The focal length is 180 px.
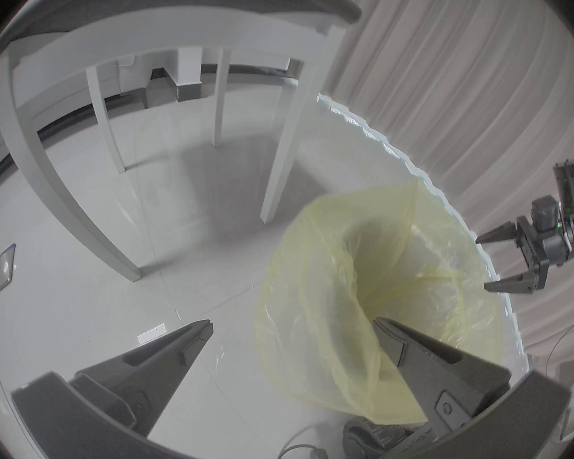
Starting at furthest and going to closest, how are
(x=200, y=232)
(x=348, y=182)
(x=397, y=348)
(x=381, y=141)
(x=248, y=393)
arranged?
(x=381, y=141)
(x=348, y=182)
(x=200, y=232)
(x=248, y=393)
(x=397, y=348)

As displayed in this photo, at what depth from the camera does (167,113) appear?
25.08 inches

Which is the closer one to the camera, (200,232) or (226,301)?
(226,301)

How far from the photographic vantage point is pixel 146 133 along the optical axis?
529 millimetres

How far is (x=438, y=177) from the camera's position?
93.8cm

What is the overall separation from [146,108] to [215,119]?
58.0cm

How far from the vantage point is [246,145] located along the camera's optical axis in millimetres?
623

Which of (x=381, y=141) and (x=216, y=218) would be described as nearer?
(x=216, y=218)

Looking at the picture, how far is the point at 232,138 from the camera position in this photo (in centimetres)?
62.5

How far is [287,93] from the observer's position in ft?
3.956

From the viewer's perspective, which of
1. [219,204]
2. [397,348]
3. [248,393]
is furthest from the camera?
[219,204]

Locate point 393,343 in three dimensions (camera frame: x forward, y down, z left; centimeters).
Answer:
(6.5, 5.3, -5.1)

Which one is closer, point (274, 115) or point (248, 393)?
point (248, 393)

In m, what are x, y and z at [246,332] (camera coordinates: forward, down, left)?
(0.296, 0.195, 0.077)

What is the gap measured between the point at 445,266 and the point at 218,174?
57.9 cm

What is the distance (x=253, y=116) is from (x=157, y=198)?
2.133 feet

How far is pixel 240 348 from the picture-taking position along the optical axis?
0.276 meters

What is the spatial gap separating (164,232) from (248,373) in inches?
13.71

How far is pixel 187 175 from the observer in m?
0.464

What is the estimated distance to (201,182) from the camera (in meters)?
0.464

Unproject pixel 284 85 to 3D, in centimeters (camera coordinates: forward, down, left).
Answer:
(137.2, -135.9, 2.3)

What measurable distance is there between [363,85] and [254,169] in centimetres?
126.5

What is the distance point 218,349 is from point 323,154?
787 mm
